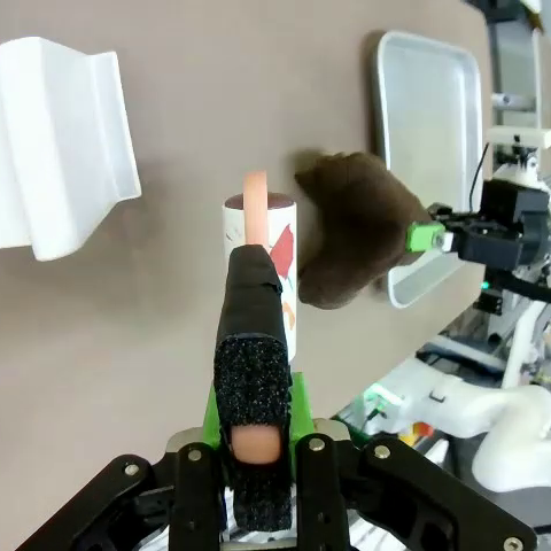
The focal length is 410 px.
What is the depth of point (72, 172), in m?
0.194
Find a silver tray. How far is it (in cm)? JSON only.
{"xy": [429, 96], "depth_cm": 51.6}
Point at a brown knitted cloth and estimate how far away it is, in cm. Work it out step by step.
Location: (369, 209)
Edge pixels: (362, 153), (365, 285)
Span in pixels = sqrt((365 - 362)**2 + (285 - 153)**2) = 132 px
True span ~ 11.7 cm
Distance from the camera = focal length * true span / span in pixels = 410 * 11.7 / 132 = 36.3 cm
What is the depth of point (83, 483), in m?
0.338
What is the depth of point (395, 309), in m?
0.593
